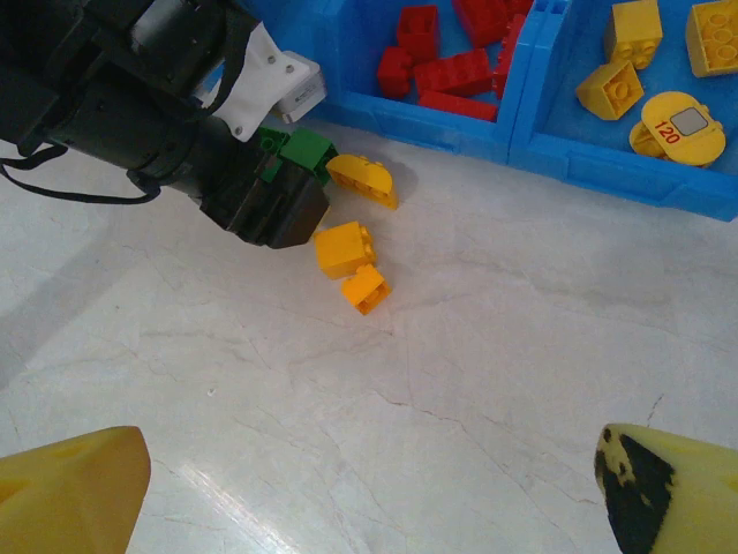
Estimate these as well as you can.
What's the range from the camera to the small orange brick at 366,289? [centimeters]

Estimated at 34.4 centimeters.

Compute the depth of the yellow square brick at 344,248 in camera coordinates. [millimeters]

Somewhere near 358 millimeters.

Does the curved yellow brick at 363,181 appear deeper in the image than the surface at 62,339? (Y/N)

N

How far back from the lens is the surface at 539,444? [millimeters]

Its depth is about 312 millimeters.

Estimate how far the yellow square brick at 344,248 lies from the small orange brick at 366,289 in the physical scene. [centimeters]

~3.9 centimeters

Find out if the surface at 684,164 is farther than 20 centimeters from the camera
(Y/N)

Y

